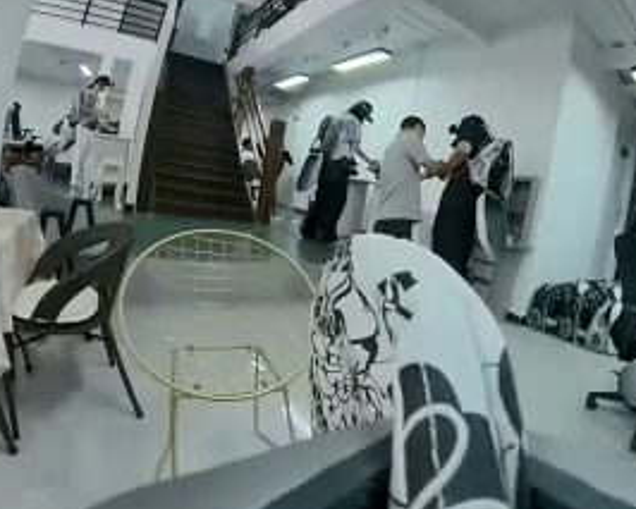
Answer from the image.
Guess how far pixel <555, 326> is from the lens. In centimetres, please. 244.6 cm.
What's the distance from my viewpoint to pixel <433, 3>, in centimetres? 251.7 cm.
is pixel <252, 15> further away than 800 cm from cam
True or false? False.
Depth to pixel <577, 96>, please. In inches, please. 94.1 in.
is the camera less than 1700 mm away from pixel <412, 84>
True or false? False.
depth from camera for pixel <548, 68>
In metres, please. 2.368 m.
